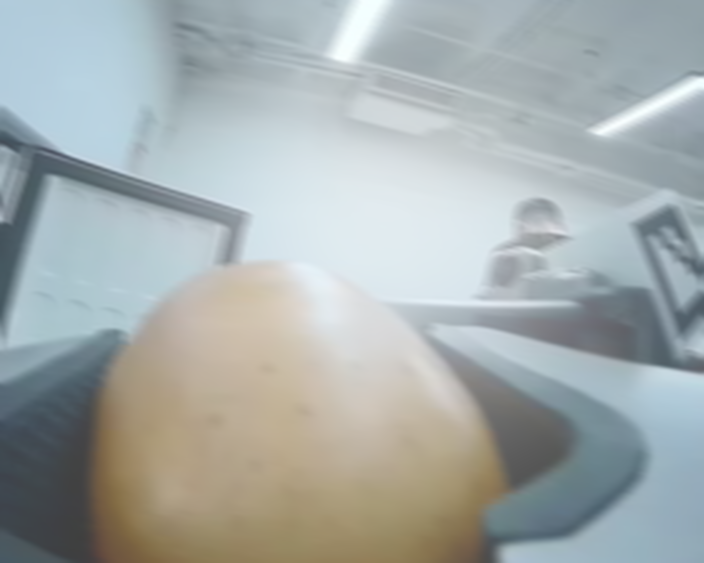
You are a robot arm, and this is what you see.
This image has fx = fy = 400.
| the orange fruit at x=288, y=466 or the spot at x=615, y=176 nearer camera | orange fruit at x=288, y=466 |
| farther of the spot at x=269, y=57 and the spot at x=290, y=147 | spot at x=290, y=147 |
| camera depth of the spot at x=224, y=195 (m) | 3.6 |
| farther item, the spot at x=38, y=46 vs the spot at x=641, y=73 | spot at x=641, y=73 |
